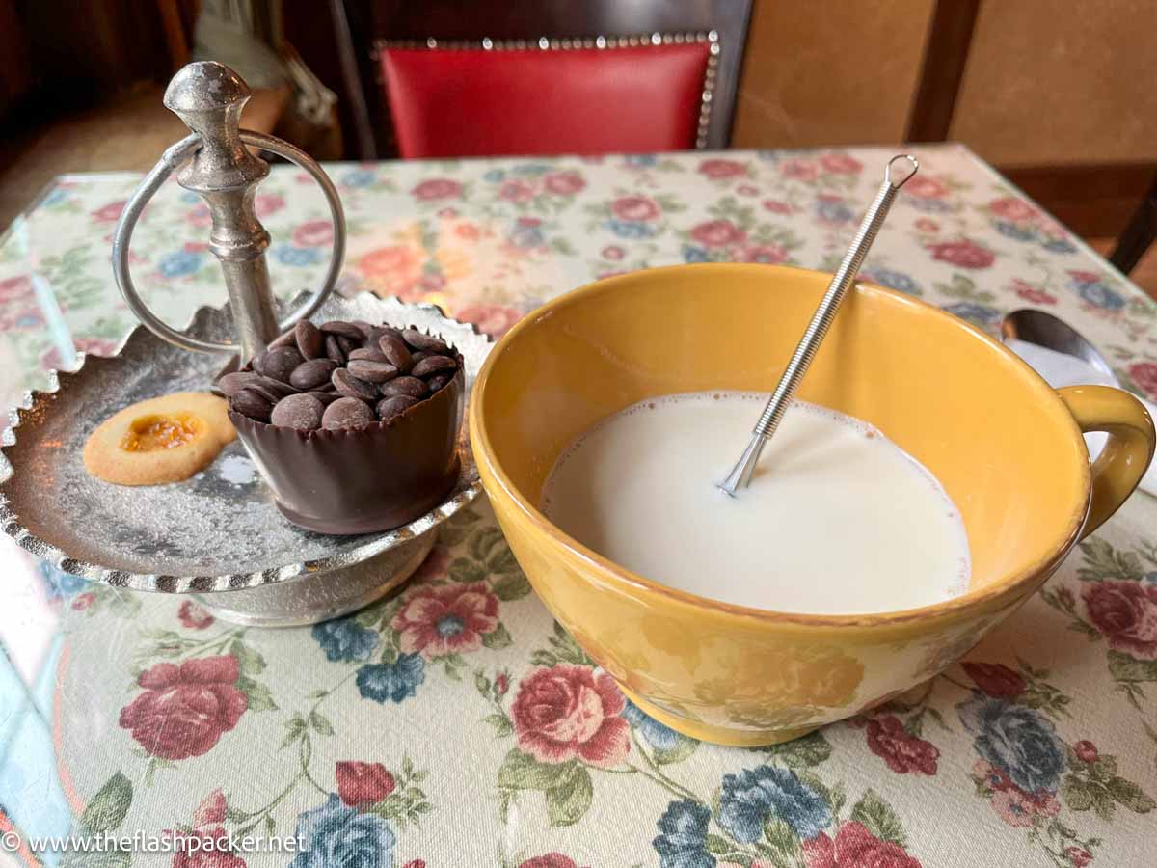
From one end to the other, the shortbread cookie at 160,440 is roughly 0.047 meters.
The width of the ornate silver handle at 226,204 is 0.064 meters.
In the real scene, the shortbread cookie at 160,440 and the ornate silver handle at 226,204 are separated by 0.078 meters, point to point.
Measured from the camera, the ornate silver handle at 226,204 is 0.355 meters away.
